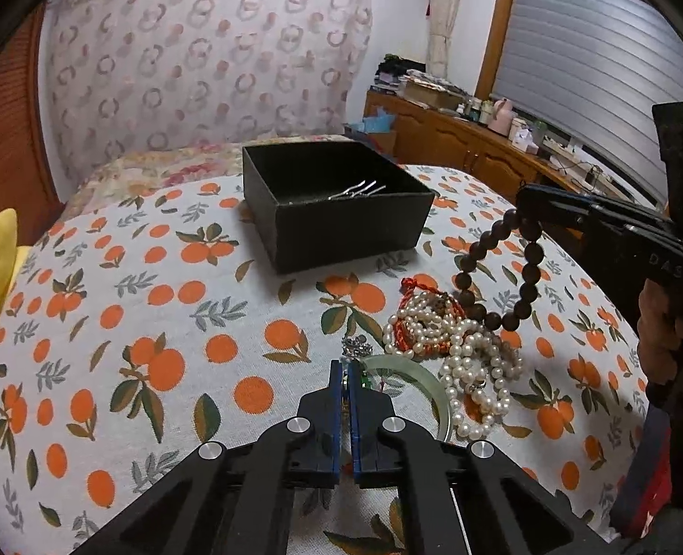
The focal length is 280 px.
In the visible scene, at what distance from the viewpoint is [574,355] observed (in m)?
0.181

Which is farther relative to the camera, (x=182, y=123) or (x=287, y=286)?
(x=182, y=123)

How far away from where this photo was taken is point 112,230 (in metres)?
0.215

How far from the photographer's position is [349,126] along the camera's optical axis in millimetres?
1905

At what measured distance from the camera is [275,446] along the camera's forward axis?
6.6 centimetres

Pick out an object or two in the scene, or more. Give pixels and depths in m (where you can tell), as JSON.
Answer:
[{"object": "black open box", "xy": [340, 214], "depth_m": 0.184}, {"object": "pale jade bangle", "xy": [418, 380]}, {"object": "wooden cabinet", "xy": [487, 151], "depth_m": 1.251}, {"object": "dark wooden bead bracelet", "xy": [502, 279]}, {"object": "red cord", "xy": [411, 285]}]

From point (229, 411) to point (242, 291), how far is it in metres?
0.084

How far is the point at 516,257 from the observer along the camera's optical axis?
276mm

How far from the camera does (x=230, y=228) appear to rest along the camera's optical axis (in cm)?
23.3

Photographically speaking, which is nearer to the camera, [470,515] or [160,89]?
[470,515]

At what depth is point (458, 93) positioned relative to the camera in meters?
1.443

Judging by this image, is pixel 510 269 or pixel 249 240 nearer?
pixel 249 240

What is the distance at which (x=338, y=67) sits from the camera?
1.680 meters

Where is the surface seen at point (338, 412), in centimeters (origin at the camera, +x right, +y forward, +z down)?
(-0.1, 8.4, 4.3)

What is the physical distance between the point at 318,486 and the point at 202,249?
7.77 inches

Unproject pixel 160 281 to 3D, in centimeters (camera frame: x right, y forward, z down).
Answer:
(-13.3, 17.8, 0.1)

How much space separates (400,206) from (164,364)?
0.190m

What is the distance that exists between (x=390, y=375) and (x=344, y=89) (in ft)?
7.377
